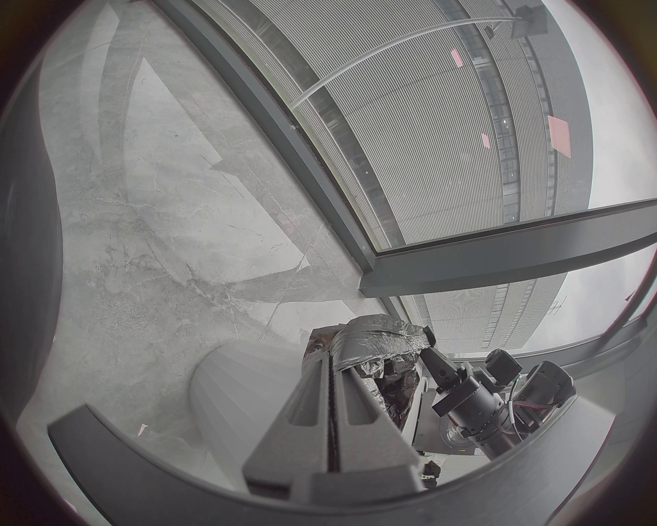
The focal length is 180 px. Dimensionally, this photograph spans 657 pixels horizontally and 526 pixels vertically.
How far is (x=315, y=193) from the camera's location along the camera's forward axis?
0.435m

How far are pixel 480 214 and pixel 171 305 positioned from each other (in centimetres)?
69.2

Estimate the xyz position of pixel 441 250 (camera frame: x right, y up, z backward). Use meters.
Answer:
(0.344, 0.038, -0.481)

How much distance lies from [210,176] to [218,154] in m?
0.054

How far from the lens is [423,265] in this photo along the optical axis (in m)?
0.496

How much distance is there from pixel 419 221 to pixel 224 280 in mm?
493

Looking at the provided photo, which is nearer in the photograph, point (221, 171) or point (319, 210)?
point (221, 171)

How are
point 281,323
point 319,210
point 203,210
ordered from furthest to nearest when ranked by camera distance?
1. point 319,210
2. point 281,323
3. point 203,210

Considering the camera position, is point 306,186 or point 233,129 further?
point 306,186

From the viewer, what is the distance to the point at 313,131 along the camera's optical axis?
0.353m

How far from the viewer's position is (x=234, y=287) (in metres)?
0.279

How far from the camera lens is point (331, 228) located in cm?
51.4

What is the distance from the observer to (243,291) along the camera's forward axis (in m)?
0.291

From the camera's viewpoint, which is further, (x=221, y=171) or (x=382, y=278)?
(x=382, y=278)

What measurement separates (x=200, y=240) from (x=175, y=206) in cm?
6.5

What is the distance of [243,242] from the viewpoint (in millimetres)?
300

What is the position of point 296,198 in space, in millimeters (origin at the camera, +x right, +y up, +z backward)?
(-80, 161, -422)

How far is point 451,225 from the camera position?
1.429ft

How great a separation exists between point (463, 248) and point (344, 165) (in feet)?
1.339

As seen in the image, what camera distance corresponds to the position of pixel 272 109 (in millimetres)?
318

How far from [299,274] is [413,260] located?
0.357m

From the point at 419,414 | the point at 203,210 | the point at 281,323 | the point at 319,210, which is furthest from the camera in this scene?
the point at 419,414

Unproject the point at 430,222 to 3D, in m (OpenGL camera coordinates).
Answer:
(0.286, 0.115, -0.450)
